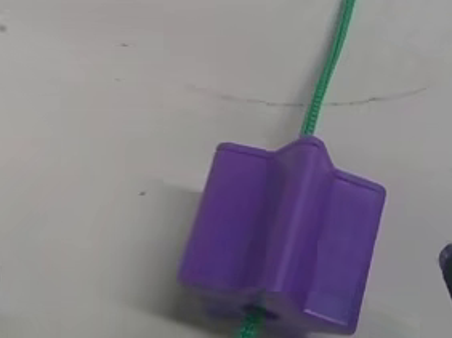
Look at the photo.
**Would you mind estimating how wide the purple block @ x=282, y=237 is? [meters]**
Around 0.028 meters, I'd say.

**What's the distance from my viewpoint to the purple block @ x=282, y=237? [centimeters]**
The purple block @ x=282, y=237 sits about 9.7 centimeters away.

